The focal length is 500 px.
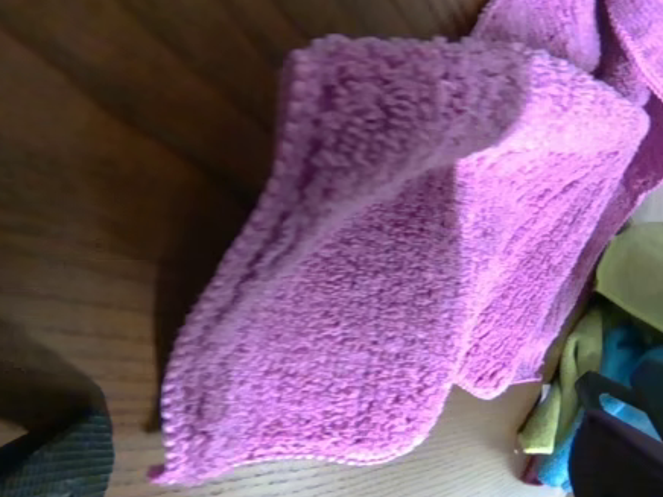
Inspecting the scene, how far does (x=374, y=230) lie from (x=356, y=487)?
0.423 feet

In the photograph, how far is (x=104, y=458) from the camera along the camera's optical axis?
0.09 meters

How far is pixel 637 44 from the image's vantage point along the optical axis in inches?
7.87

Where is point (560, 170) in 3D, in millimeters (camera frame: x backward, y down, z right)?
(-180, -28, 84)

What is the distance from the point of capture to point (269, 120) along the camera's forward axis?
10.6cm

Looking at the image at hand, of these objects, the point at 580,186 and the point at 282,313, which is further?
the point at 580,186

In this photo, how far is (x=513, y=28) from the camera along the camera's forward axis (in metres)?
0.16

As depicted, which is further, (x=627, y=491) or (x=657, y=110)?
(x=657, y=110)

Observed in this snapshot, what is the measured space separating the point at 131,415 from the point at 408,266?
2.85 inches

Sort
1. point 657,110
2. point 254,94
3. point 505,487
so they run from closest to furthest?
1. point 254,94
2. point 657,110
3. point 505,487

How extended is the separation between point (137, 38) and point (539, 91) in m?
0.08

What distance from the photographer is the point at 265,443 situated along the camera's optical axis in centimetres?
12.0

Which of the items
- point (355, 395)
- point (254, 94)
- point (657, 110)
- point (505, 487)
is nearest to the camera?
point (254, 94)

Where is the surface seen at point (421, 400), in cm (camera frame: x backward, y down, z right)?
(-13.5, 4.2, 2.5)

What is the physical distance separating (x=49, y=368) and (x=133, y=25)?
6.0cm

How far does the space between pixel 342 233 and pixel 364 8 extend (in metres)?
0.05

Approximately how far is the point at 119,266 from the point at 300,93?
0.05 metres

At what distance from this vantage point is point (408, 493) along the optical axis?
246 mm

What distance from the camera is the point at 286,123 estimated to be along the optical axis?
0.07m

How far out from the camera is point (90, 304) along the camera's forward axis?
0.09m

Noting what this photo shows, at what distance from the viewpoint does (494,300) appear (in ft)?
0.69

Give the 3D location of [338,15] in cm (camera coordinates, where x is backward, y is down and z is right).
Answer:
(-11.1, -5.2, 0.2)
